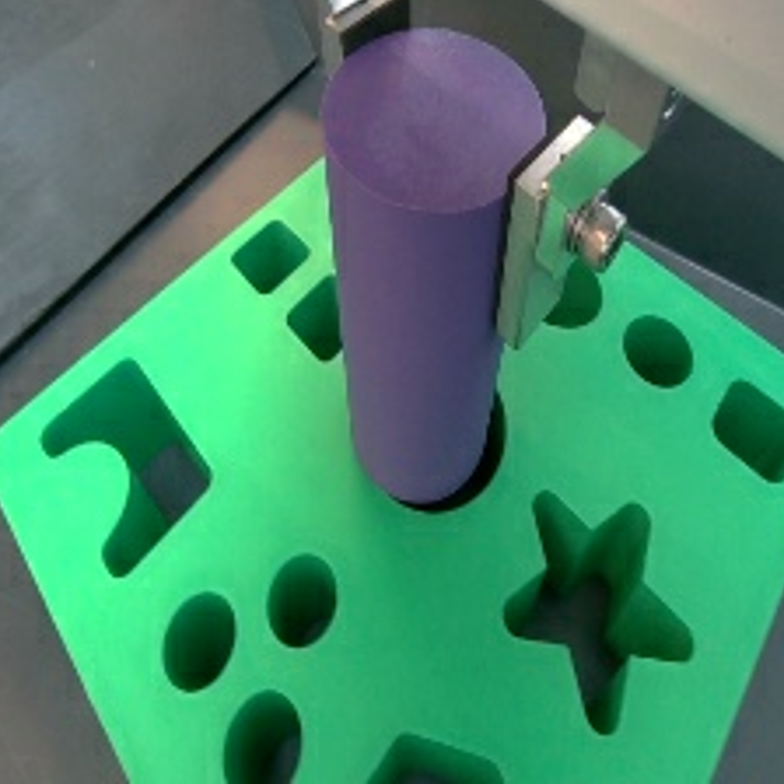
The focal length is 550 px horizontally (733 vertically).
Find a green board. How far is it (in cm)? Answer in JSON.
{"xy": [197, 523], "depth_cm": 18.2}
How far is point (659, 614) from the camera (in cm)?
17.2
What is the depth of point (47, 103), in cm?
29.6
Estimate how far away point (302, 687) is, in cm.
15.8
